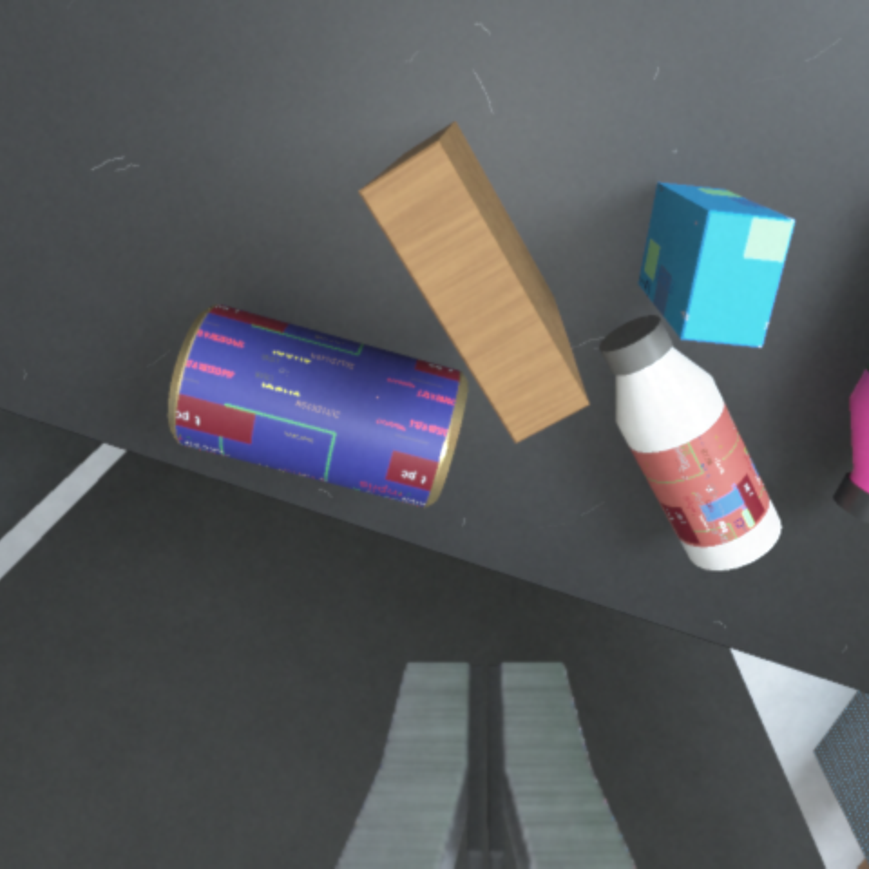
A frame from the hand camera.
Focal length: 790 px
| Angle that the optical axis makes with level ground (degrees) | 66° |
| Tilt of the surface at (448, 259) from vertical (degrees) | 90° |
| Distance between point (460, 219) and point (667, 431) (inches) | 7 inches |
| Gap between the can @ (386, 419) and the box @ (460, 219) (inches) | 1 inch |
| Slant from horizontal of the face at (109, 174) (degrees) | 0° |
